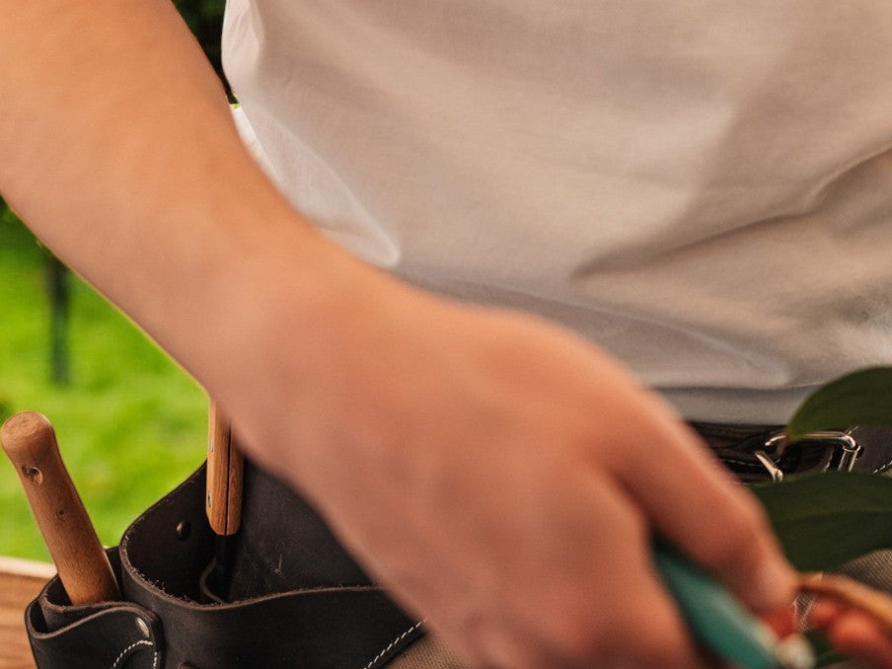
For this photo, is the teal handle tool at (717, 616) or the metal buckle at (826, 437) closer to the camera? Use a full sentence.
Looking at the teal handle tool at (717, 616) and the metal buckle at (826, 437), what sits nearer the lens is the teal handle tool.
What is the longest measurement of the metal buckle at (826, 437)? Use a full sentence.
The estimate for the length of the metal buckle at (826, 437) is 5.4 cm.
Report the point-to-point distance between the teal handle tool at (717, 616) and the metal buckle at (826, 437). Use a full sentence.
Measured in 3D, the distance from the teal handle tool at (717, 616) to the metal buckle at (826, 437) is 36.3 cm.
